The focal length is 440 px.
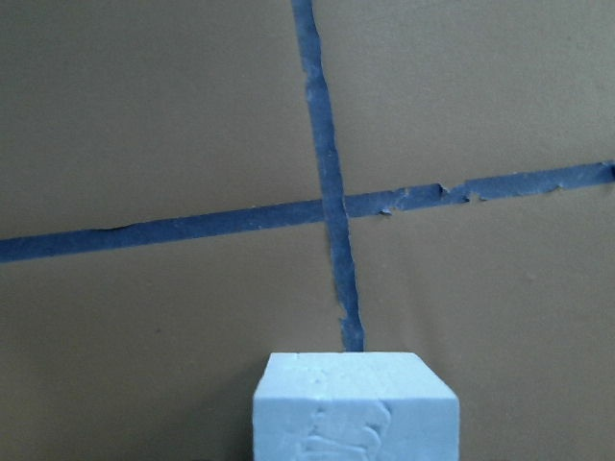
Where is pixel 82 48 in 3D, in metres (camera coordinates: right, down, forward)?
(-0.100, -0.080, 0.196)

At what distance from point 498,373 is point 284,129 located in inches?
5.59

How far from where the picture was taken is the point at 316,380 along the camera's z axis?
0.511 ft

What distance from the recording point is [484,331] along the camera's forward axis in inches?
7.63

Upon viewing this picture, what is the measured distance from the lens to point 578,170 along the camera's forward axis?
203mm

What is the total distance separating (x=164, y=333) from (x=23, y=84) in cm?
12.7

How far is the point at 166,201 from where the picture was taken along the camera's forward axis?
193mm

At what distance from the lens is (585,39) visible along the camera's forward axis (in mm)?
207

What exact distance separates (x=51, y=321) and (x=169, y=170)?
82 mm

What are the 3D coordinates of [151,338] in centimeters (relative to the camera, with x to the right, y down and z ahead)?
(-6.8, 4.8, 19.4)

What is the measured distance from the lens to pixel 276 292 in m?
0.19

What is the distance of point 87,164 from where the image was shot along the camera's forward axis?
194mm

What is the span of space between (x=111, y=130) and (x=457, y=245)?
16.1 cm

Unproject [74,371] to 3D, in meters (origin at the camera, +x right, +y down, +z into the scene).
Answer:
(-0.100, 0.061, 0.189)

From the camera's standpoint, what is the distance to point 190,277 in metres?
0.20

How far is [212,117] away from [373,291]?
0.10 metres

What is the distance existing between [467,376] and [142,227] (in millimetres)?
158

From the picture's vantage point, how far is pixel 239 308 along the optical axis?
0.19 meters
